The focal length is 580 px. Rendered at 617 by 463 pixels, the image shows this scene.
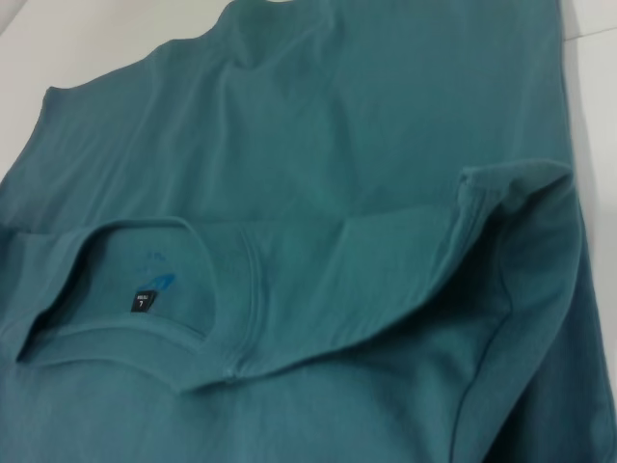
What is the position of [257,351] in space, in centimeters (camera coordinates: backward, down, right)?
(-29.0, 5.8, -2.8)

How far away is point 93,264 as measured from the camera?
0.411 meters

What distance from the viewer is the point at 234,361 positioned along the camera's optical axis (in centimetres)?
29.3

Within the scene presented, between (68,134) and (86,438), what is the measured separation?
34.2 cm

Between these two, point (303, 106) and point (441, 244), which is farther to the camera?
point (303, 106)

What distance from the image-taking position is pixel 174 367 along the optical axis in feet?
1.010

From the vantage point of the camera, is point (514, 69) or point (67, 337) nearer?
point (514, 69)

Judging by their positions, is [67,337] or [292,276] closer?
[292,276]

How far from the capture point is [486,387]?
0.225 meters

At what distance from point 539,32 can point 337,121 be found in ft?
0.407

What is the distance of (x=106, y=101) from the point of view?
1.854 ft

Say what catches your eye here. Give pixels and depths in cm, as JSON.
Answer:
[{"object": "label", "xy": [142, 301], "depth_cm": 36.1}, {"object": "shirt", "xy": [337, 144], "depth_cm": 35.5}]

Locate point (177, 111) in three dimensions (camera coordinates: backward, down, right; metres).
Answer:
(-0.485, -0.101, -0.113)

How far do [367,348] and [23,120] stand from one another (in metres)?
0.563

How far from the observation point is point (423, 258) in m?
0.271

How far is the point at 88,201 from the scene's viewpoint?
1.542ft

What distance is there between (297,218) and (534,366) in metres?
0.157

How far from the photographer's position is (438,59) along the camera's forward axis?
1.167 ft
